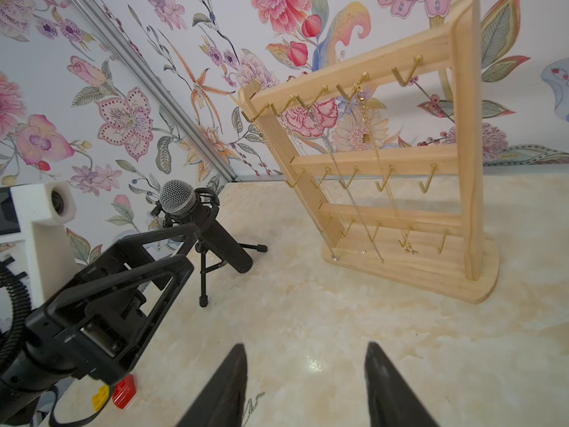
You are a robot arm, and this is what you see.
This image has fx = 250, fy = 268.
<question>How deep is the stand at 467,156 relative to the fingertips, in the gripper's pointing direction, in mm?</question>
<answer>approximately 135 mm</answer>
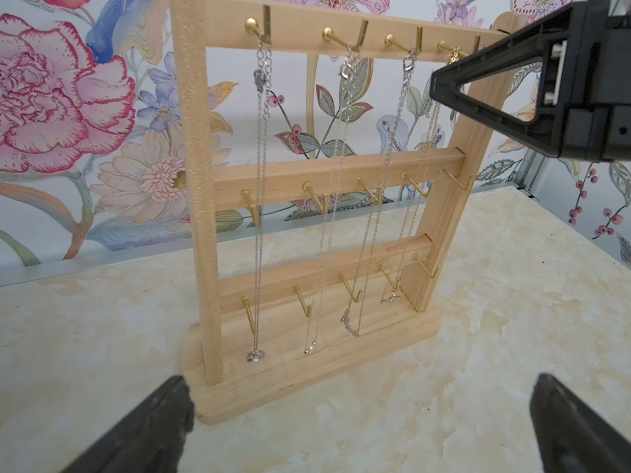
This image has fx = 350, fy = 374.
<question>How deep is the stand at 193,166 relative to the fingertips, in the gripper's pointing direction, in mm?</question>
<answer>approximately 108 mm</answer>
